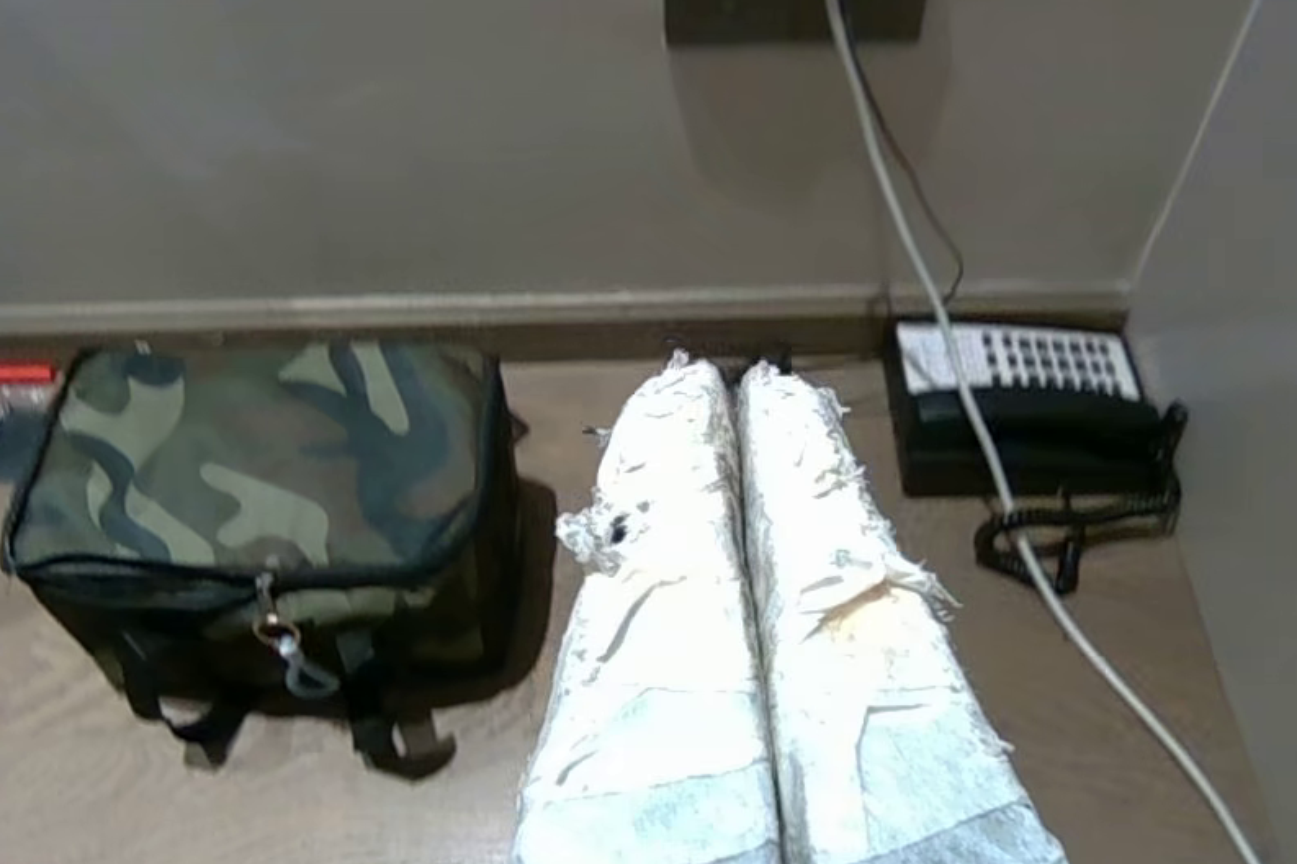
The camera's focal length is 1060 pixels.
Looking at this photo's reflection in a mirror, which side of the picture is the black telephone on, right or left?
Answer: left
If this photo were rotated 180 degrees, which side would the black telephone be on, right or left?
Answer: left
